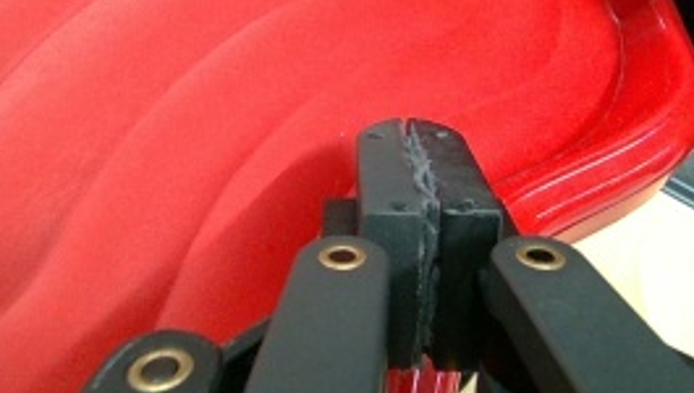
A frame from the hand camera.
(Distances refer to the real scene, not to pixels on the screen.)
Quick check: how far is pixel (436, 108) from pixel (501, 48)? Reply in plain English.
The vector from pixel (436, 108) to pixel (501, 48) has a length of 1.1 inches.
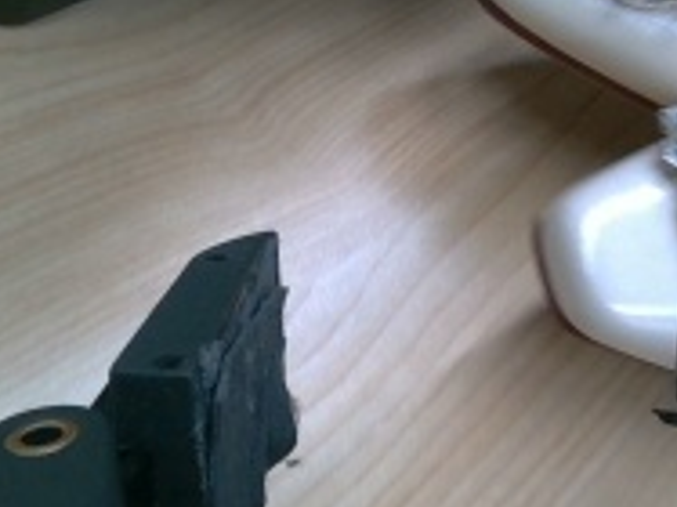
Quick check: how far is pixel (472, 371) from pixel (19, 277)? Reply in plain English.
The vector from pixel (472, 371) to pixel (19, 277) has a length of 4.1 inches.
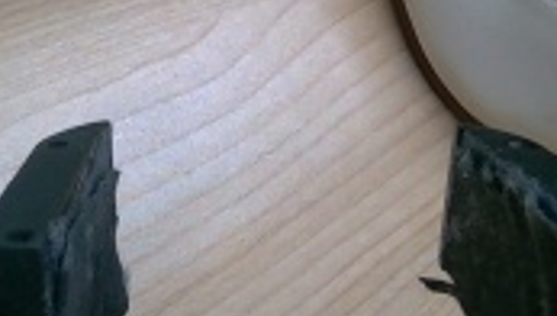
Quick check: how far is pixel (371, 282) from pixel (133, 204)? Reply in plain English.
The vector from pixel (371, 282) to pixel (133, 204) has a length of 2.3 inches.
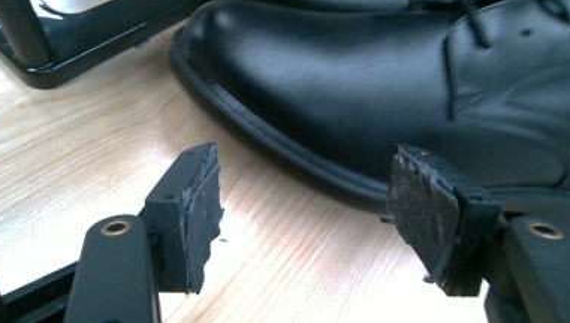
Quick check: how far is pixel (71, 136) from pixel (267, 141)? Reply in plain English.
The vector from pixel (71, 136) to pixel (267, 141) has a length of 4.3 inches.
